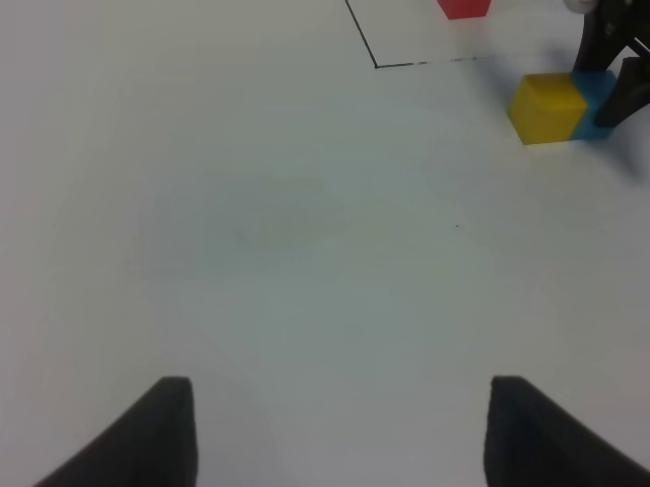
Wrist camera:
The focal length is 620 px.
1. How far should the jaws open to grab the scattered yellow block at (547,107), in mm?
58 millimeters
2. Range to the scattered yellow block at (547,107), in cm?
46.0 centimeters
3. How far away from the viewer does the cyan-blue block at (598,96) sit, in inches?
18.5 inches
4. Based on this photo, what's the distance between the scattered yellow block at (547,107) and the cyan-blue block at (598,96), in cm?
4.3 centimeters
